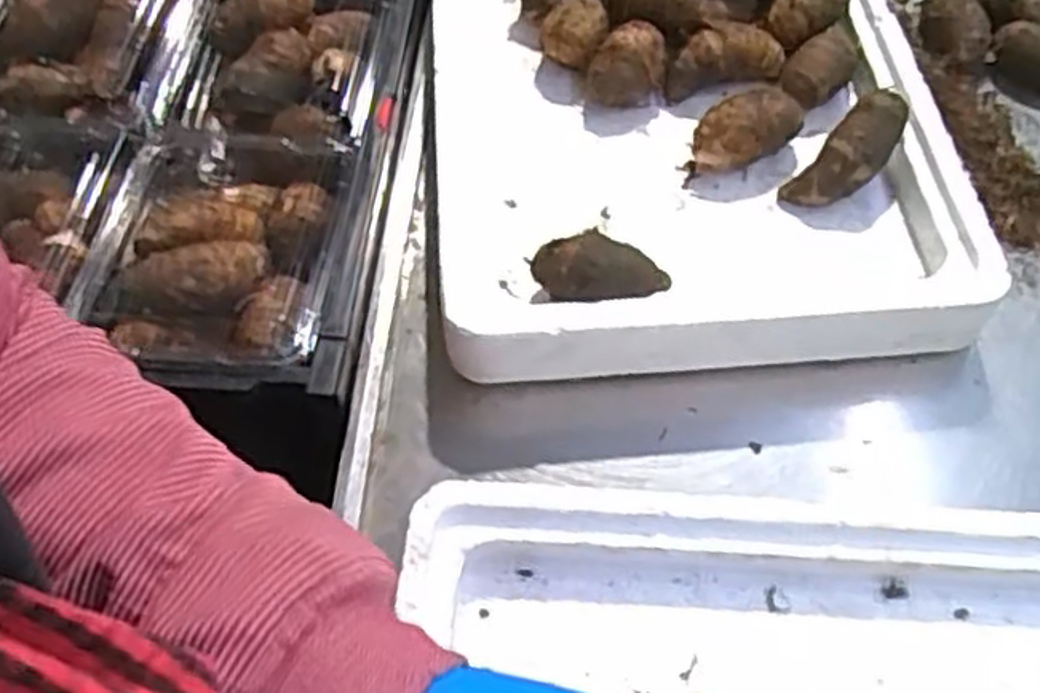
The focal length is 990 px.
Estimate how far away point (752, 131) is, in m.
0.58
